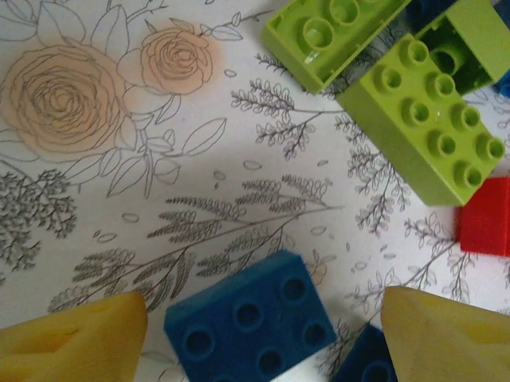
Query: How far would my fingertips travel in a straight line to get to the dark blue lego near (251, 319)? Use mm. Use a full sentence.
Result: The Euclidean distance from the gripper fingertips to the dark blue lego near (251, 319) is 6 mm.
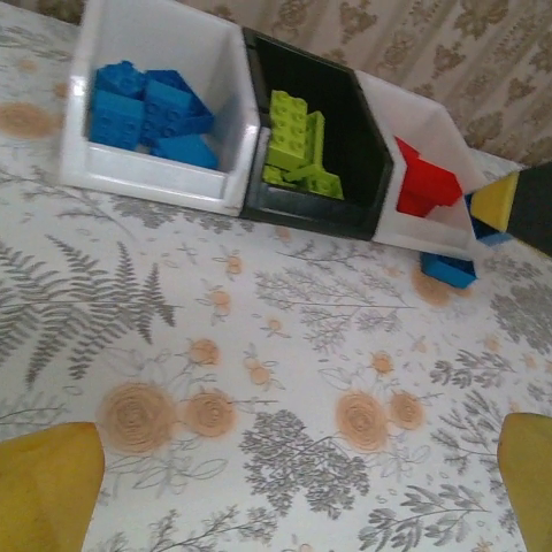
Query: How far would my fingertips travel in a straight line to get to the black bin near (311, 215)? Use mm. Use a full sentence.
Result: The Euclidean distance from the gripper fingertips to the black bin near (311, 215) is 275 mm.
